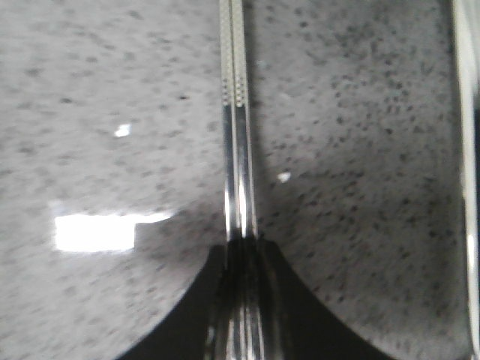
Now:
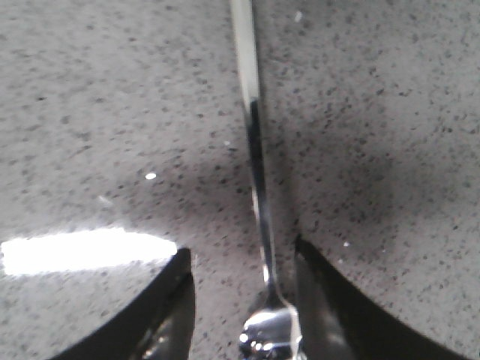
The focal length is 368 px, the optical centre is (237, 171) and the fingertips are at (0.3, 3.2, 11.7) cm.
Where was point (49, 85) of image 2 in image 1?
[194, 82]
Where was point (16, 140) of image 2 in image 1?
[152, 147]
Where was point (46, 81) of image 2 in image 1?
[191, 76]
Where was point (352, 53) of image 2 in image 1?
out of view
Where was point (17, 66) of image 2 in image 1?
[155, 54]
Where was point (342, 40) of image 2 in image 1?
out of view
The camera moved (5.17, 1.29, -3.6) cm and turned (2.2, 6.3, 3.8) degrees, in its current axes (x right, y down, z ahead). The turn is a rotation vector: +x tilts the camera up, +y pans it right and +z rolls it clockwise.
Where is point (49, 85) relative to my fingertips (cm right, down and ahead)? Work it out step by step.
Same point in image 1: (194, 82)
Lens distortion: small
Corrected for the turn = (194, 82) rotated by (-2.2, -6.3, -3.8) degrees = (147, 100)
Shift in x = 147 - 49 = 98 px
Pixels from centre = 147 - 237 = -90 px
Depth = (focal length · move right - pixels from centre · move ahead) / shift = (368 · 5.17 - (-90) · (-3.6)) / 98 = (1902.56 - 324) / 98 = 1578.56 / 98 = 16.1 cm
Right of the camera = (x - centre x) · depth / focal length = (49 - 237) · 16.1 / 368 = -8.2 cm
Down from the camera = (y - centre y) · depth / focal length = (85 - 171) · 16.1 / 368 = -3.8 cm
From the fingertips = (right, down, depth) - fingertips = (-8.2, -3.8, 16.1) - (0.3, 3.2, 11.7) = (-8.5, -7.0, 4.4) cm
Between the fingers? no
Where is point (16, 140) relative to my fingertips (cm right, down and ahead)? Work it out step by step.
Same point in image 1: (152, 147)
Lens distortion: small
Corrected for the turn = (152, 147) rotated by (-2.2, -6.3, -3.8) degrees = (107, 168)
Shift in x = 107 - 16 = 91 px
Pixels from centre = 107 - 237 = -130 px
Depth = (focal length · move right - pixels from centre · move ahead) / shift = (368 · 5.17 - (-130) · (-3.6)) / 91 = (1902.56 - 468) / 91 = 1434.56 / 91 = 15.8 cm
Right of the camera = (x - centre x) · depth / focal length = (16 - 237) · 15.8 / 368 = -9.5 cm
Down from the camera = (y - centre y) · depth / focal length = (140 - 171) · 15.8 / 368 = -1.3 cm
From the fingertips = (right, down, depth) - fingertips = (-9.5, -1.3, 15.8) - (0.3, 3.2, 11.7) = (-9.8, -4.5, 4.1) cm
Between the fingers? no
